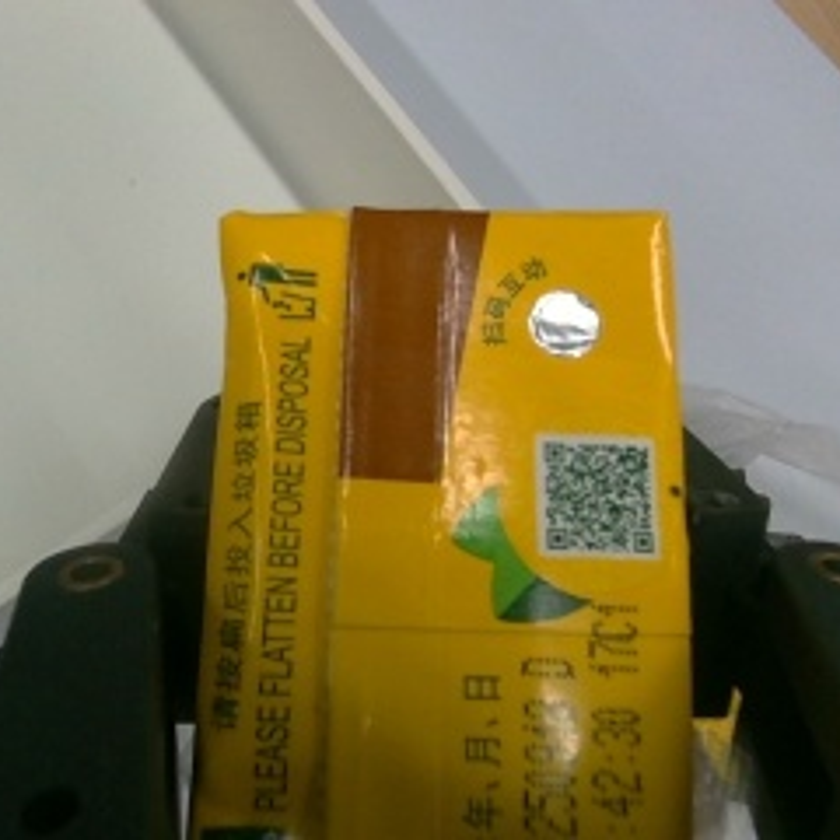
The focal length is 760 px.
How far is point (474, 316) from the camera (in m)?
0.077
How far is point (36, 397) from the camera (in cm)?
27.2
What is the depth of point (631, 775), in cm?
6.8
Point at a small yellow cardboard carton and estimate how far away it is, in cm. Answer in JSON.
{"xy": [446, 642], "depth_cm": 7.0}
